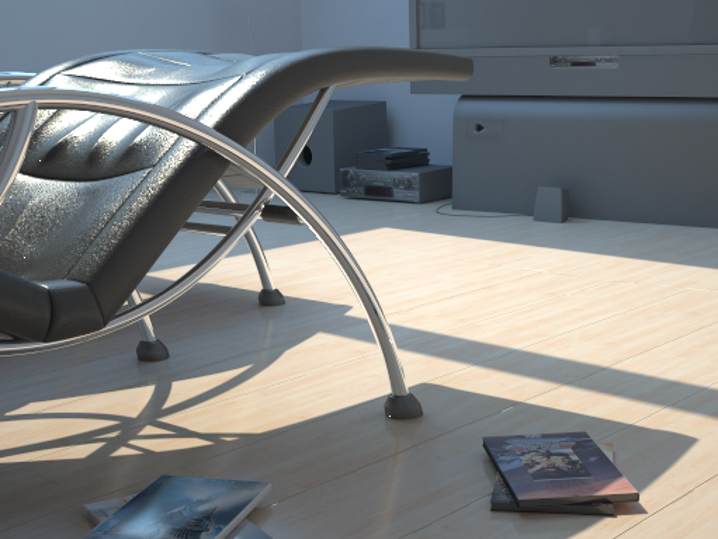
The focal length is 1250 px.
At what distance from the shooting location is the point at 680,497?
197 centimetres

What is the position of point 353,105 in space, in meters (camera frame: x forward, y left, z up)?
(6.06, 0.03, 0.80)

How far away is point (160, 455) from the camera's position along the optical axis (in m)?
2.25

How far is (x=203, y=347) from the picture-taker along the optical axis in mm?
3037

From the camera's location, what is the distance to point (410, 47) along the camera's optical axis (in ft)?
17.8

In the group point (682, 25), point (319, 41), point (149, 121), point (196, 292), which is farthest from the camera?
point (319, 41)

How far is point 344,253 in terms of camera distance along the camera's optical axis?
7.37 feet

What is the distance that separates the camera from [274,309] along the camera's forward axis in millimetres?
3447

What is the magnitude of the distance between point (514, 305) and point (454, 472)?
1358 mm

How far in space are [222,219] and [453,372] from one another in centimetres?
265

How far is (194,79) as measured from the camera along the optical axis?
92.5 inches

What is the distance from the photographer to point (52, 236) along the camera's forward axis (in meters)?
2.11

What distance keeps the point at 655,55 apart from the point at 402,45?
1.71 meters

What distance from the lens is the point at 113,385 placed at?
272 centimetres

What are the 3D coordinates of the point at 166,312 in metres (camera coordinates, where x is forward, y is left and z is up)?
(3.45, 0.53, -0.12)

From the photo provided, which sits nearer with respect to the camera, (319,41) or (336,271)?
(336,271)

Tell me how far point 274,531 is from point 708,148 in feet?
10.7

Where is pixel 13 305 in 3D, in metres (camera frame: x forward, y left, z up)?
(1.79, 0.49, -0.05)

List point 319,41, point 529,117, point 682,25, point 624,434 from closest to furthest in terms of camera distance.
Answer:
point 624,434, point 682,25, point 529,117, point 319,41

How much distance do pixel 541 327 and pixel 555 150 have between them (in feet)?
6.70

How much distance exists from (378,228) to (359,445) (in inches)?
106

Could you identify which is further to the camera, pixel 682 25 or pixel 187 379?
pixel 682 25

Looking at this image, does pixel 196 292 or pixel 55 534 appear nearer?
pixel 55 534
